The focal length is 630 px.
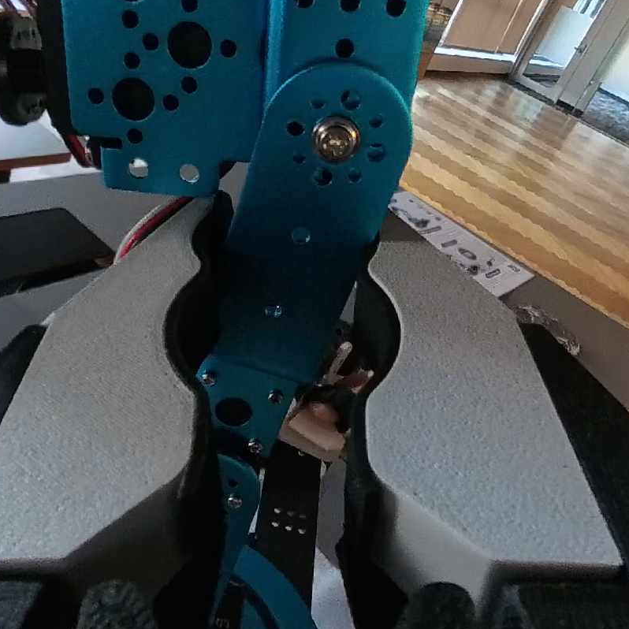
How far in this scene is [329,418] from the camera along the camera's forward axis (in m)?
0.451

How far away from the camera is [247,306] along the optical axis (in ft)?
0.404

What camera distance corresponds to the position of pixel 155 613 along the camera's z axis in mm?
195

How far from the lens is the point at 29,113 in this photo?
15.8cm

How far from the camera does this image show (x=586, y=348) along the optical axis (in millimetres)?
968

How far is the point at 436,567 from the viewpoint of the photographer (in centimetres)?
7.0

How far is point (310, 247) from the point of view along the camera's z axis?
0.115 metres
